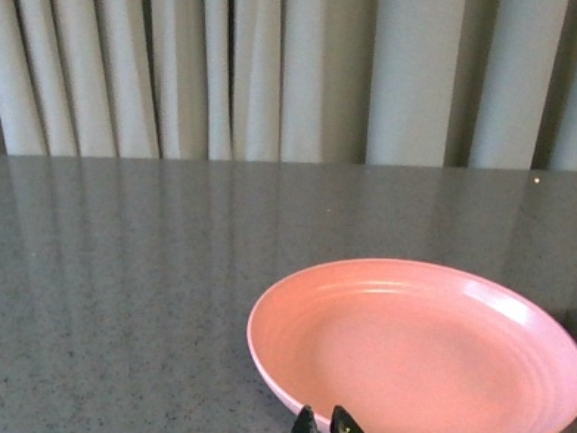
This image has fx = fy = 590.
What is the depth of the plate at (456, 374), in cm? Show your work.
True size ~ 18.7 cm
Edges: (254, 307), (576, 415)
Size in pixels = sqrt((576 - 254)**2 + (415 - 307)**2) = 340 px
Distance = focal length * true size / size in pixels = 590 * 18.7 / 340 = 32.5 cm
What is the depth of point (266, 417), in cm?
32.4
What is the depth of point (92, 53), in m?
0.665
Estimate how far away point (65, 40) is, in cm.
65.8
